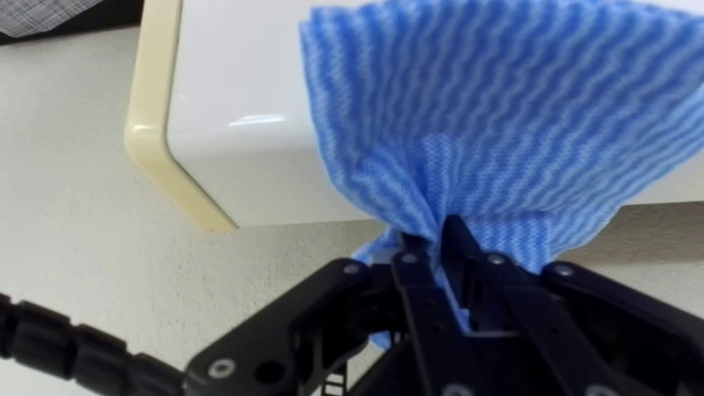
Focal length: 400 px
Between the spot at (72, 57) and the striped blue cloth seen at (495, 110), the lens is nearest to the striped blue cloth seen at (495, 110).
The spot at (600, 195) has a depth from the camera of 6.2 in.
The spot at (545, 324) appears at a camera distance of 3.6 in.
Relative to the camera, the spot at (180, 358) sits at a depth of 13.6 in.
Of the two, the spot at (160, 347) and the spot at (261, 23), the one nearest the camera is the spot at (261, 23).
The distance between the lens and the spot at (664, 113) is 5.3 in.
